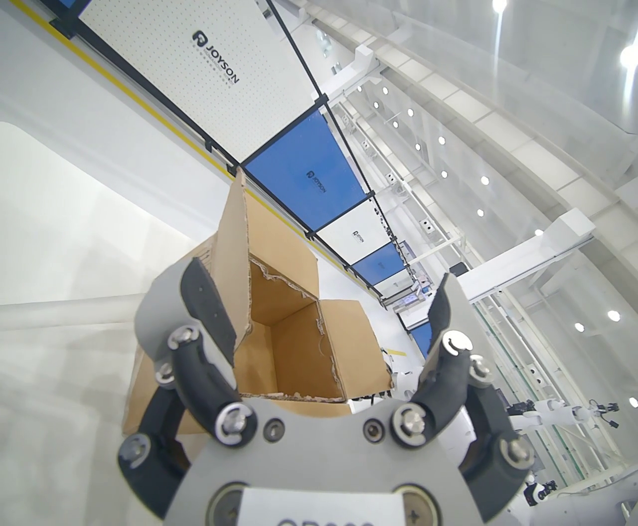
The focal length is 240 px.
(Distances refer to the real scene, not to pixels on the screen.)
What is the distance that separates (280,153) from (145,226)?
2215 millimetres

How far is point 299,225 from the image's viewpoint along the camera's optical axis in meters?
3.307

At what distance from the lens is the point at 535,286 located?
7465 mm

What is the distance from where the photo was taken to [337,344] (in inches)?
20.63

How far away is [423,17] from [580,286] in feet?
29.127

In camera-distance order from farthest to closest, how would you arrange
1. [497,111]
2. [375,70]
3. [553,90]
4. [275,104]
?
[375,70], [497,111], [553,90], [275,104]

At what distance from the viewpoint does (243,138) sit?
2172 mm

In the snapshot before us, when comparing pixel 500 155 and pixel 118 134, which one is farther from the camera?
pixel 500 155

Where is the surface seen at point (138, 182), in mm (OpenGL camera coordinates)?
(-1050, 457, -1290)

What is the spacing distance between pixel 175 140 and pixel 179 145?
48 mm

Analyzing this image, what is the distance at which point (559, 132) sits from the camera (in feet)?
17.839

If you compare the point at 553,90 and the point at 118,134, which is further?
the point at 553,90

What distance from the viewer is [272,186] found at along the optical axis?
2673 millimetres

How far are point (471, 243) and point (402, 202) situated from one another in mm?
2590

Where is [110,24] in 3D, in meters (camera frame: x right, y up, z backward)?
(-1.367, 1.514, -1.319)

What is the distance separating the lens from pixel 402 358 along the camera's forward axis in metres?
4.717

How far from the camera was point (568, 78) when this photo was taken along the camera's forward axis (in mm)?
4522

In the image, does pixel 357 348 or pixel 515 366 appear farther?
pixel 515 366

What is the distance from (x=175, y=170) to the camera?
1.625m

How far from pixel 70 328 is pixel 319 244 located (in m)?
3.520

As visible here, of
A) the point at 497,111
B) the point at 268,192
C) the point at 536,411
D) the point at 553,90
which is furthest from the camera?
the point at 497,111

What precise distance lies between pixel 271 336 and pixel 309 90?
7.329ft

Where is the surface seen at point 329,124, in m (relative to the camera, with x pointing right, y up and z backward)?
(0.039, 1.371, -2.328)
